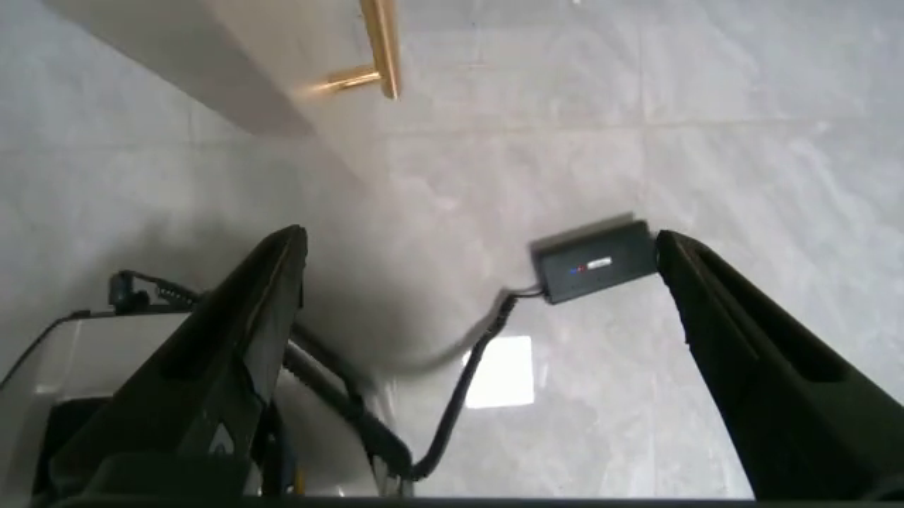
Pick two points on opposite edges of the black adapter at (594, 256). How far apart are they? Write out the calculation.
True size ≈ 9.8 cm
Edge pixels: (589, 233), (602, 288)
Size in pixels = √((602 − 589)² + (288 − 233)²) = 57 px
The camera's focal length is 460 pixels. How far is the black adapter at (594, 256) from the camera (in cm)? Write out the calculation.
Depth = focal length × true size / size in pixels = 460 × 9.8 / 57 = 79.1 cm
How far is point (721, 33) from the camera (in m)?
0.85
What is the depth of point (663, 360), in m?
0.83
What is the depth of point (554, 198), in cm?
82.4
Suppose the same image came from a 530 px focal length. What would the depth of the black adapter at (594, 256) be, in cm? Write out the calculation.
Depth = focal length × true size / size in pixels = 530 × 9.8 / 57 = 91.1 cm
